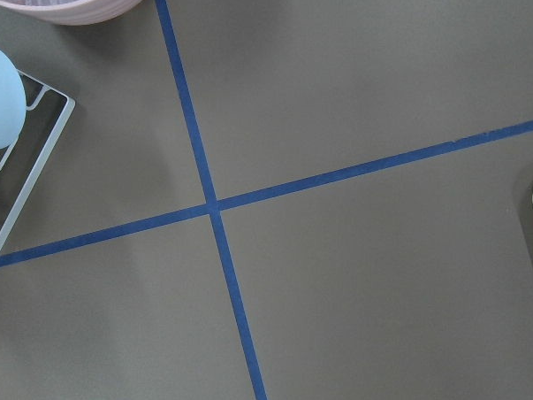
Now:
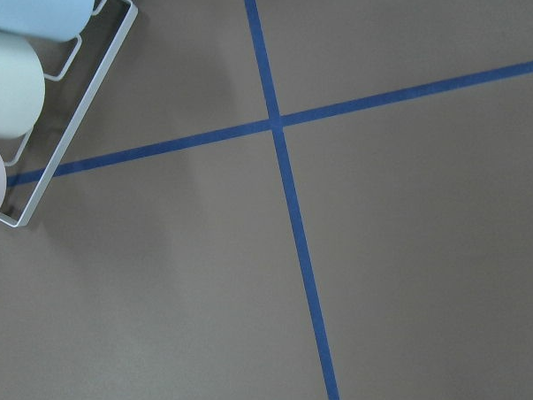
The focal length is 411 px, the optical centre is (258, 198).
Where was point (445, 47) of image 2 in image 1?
[364, 133]
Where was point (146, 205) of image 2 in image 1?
[88, 292]
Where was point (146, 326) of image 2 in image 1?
out of view
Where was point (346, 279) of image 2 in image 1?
[287, 352]
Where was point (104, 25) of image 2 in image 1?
[41, 117]
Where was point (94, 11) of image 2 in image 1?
[29, 107]
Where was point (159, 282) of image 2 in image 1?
[104, 368]
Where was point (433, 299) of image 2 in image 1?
[368, 366]
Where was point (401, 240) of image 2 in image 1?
[336, 312]
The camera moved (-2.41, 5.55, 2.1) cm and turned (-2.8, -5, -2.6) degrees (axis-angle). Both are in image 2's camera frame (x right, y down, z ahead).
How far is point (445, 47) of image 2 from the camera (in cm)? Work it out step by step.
In image 1: (364, 133)
Lens distortion: small
With the camera's turn undone = (364, 133) rotated by (2.8, 5, 2.6) degrees = (408, 116)
Parallax in y = 116 − 47 = 69 px
Pixels from centre = 116 − 198 = -82 px
Depth = (focal length × move down − pixels from centre × move ahead) / parallax = (411 × 5.55 − (-82) × 2.1) / 69 = (2281.05 − (-172.2)) / 69 = 2453.25 / 69 = 35.6 cm
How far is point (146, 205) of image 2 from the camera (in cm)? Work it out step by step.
In image 1: (88, 292)
Lens distortion: small
With the camera's turn undone = (88, 292) rotated by (2.8, 5, 2.6) degrees = (127, 262)
Parallax in y = 262 − 205 = 57 px
Pixels from centre = 262 − 198 = 64 px
Depth = (focal length × move down − pixels from centre × move ahead) / parallax = (411 × 5.55 − 64 × 2.1) / 57 = (2281.05 − 134.4) / 57 = 2146.65 / 57 = 37.7 cm
